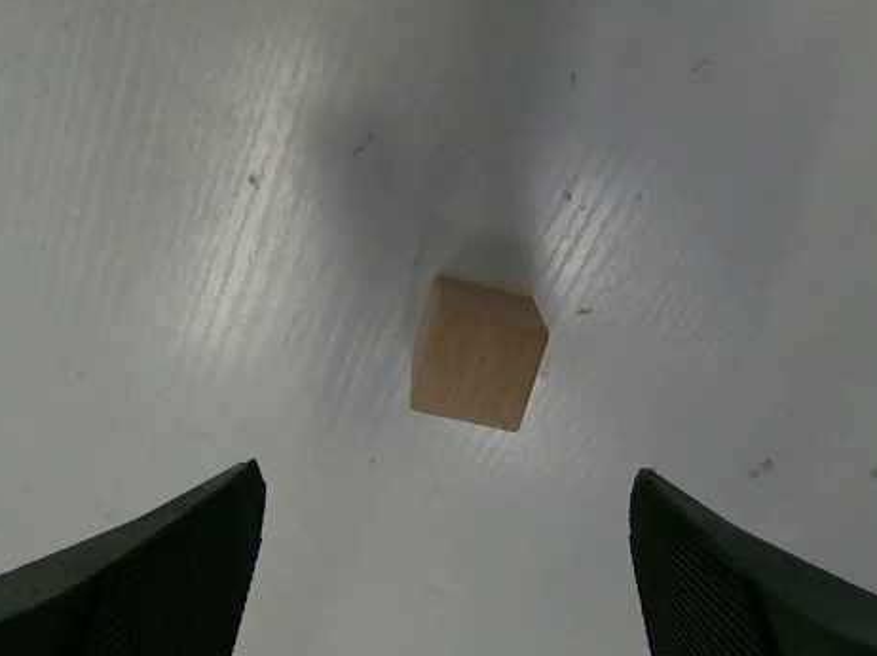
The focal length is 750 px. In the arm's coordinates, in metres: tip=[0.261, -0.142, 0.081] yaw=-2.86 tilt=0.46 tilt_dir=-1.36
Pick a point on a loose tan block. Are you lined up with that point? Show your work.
Loose tan block: at (479, 353)
Going straight down, the gripper lands at: (444, 387)
Gap right in the picture ≈ 0.009 m
Gap up in the picture ≈ 0.010 m
Picture right, in the arm's axes = (cos(yaw), sin(yaw)) = (cos(-2.86), sin(-2.86)) = (-0.961, -0.278)
Picture up, in the arm's axes = (-sin(yaw), cos(yaw)) = (0.278, -0.961)
Move = gap right × picture right + gap up × picture up = 0.009 × (-0.961, -0.278) + 0.010 × (0.278, -0.961) = (-0.006, -0.012) m
New position = tip + move = (0.261, -0.142) + (-0.006, -0.012) = (0.255, -0.154) m
Distance to move = √((-0.006)² + (-0.012)²) = 0.013 m
Lined up (within 0.02 m)? 0.013 < 0.02, so yes
